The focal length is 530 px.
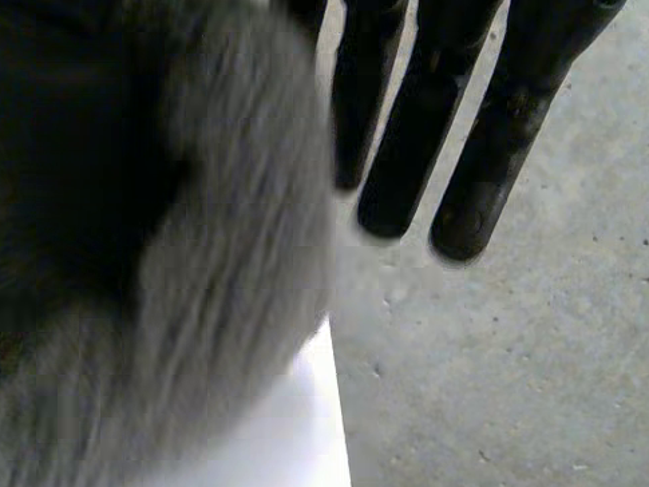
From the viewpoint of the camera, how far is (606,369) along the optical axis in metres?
0.574

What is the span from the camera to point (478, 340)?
0.555 metres

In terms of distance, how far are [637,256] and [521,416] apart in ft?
0.678

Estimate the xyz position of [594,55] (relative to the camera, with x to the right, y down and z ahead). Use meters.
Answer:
(0.233, -0.162, 0.476)

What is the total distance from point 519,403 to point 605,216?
0.710ft

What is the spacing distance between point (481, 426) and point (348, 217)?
0.934 feet

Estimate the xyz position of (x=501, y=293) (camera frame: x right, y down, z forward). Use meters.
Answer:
(0.176, 0.051, 0.540)

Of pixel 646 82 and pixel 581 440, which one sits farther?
pixel 581 440

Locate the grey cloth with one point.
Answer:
(133, 347)

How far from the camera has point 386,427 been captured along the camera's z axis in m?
0.583

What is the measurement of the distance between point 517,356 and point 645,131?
246mm

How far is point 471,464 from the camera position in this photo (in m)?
0.605

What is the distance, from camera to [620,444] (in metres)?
0.605

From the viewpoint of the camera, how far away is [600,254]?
53.3 centimetres

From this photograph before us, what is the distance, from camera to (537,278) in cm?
53.7

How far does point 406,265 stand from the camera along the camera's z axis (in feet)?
1.725
